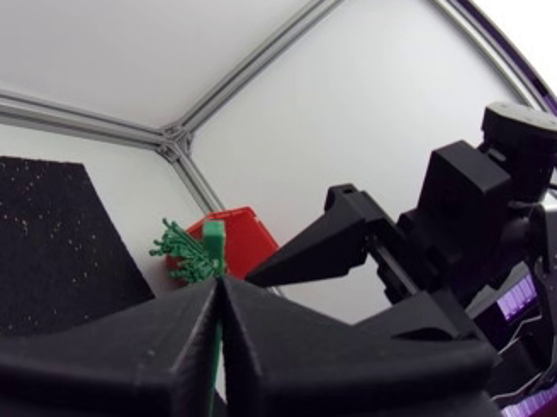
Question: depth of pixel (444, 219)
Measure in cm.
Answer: 20.6 cm

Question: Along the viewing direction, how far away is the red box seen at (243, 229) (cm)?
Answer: 79.2 cm

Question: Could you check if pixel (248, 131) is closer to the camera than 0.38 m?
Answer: nope

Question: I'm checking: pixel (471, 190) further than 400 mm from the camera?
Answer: nope

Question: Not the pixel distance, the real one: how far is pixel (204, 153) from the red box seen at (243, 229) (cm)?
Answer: 26.9 cm

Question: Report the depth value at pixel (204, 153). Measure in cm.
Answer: 95.3 cm

